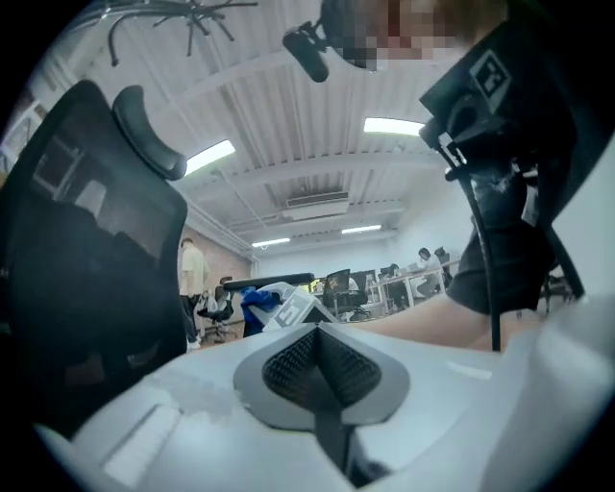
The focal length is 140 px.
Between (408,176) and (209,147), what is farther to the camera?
(408,176)

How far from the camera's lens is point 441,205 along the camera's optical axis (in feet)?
7.983

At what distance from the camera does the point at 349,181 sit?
119.87 inches

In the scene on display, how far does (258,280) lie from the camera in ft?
1.186

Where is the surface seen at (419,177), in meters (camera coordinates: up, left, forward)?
(1.805, -2.657, 2.874)

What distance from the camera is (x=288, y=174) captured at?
7.911 ft

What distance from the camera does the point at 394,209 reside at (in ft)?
12.530

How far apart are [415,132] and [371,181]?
1.694 metres

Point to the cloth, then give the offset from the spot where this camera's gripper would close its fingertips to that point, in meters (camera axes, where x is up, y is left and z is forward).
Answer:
(255, 306), offset (-0.068, 0.132, 0.175)

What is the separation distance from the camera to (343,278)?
2.169 metres

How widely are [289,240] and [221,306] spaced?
309.3 centimetres

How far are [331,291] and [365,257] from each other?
110.56 inches

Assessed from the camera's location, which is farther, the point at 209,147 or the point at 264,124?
the point at 264,124

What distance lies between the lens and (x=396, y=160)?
2.234m

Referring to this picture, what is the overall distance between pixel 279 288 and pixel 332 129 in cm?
260.0

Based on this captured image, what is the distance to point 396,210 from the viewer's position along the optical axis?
3.854 meters

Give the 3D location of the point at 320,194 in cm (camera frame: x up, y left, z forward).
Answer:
(130.4, -18.4, 327.2)

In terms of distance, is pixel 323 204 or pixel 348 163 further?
pixel 323 204
